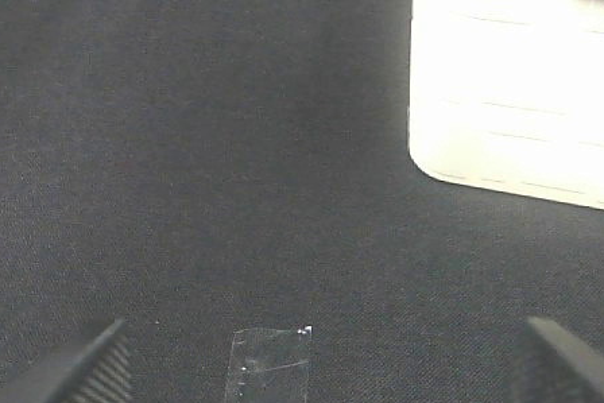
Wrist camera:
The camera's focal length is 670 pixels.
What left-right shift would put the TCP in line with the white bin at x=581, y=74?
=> Right 13.8 cm
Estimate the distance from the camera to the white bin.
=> 34.6 cm
